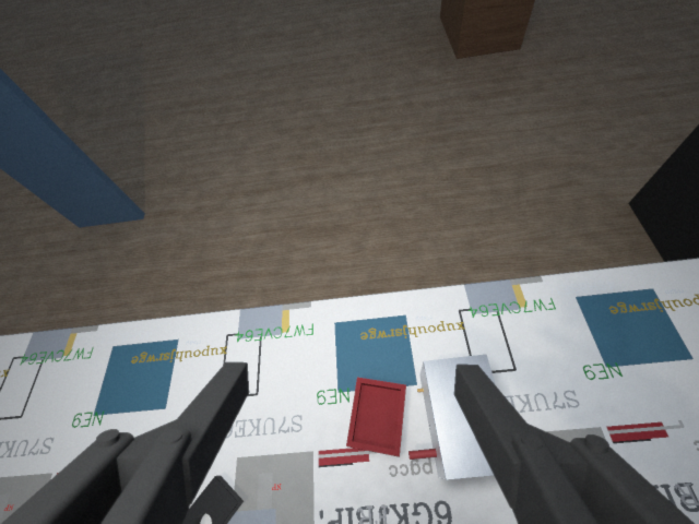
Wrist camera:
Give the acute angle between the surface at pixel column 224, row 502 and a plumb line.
roughly 90 deg
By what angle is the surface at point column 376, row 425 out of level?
roughly 0 deg
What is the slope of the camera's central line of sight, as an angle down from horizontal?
roughly 59 deg
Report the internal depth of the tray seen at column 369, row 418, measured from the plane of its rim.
roughly 12 millimetres
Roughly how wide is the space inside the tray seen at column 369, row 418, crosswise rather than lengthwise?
roughly 50 millimetres
